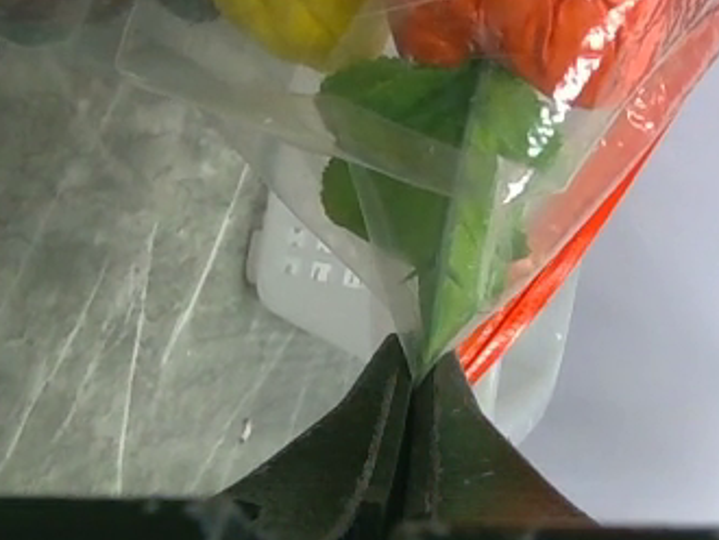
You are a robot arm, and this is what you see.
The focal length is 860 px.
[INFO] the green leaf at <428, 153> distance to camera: 119 mm
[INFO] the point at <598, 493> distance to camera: 779 mm
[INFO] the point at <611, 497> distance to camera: 776 mm
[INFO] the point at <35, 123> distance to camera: 211 mm
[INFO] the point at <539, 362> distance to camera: 486 mm
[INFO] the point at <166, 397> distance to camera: 294 mm
